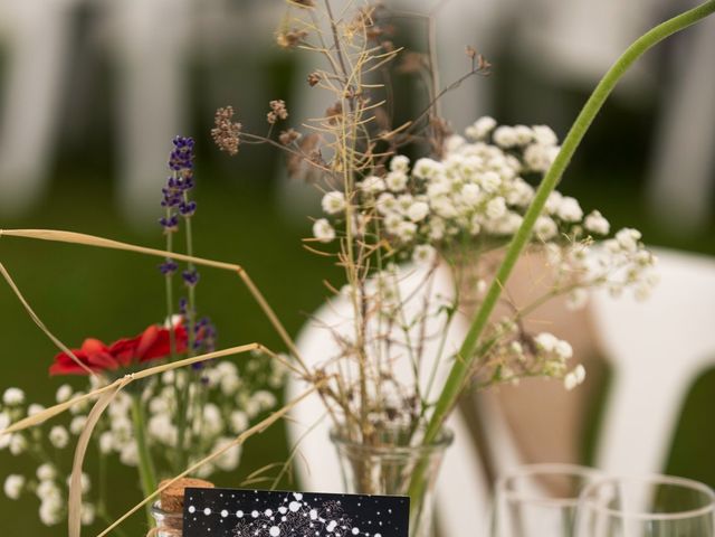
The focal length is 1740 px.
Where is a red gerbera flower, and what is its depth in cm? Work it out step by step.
Pixel: (121, 351)
Edges: (49, 368), (186, 337)
Size in the image = √((186 - 49)² + (368 - 337)²) = 140 px
Actual size ≈ 6.9 cm
Distance from the camera = focal length × actual size / size in the image = 1740 × 6.9 / 140 = 85.8 cm
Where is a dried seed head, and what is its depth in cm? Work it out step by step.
Pixel: (226, 131)
Edges: (222, 107), (231, 156)
Size in the image = √((231 - 222)² + (156 - 107)²) = 50 px
Actual size ≈ 2.2 cm
Distance from the camera = focal length × actual size / size in the image = 1740 × 2.2 / 50 = 76.6 cm
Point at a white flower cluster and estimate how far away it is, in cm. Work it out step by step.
Pixel: (477, 225)
Edges: (330, 191), (651, 285)
Size in the image = √((651 - 330)² + (285 - 191)²) = 334 px
Actual size ≈ 17.3 cm
Distance from the camera = focal length × actual size / size in the image = 1740 × 17.3 / 334 = 90.1 cm
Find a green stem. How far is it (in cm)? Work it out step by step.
Pixel: (143, 453)
Edges: (135, 394), (152, 526)
Size in the image = √((152 - 135)² + (526 - 394)²) = 133 px
Actual size ≈ 6.7 cm
Distance from the camera = focal length × actual size / size in the image = 1740 × 6.7 / 133 = 87.7 cm
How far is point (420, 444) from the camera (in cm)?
87.1
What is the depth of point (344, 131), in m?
0.83
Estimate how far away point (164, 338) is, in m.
0.86
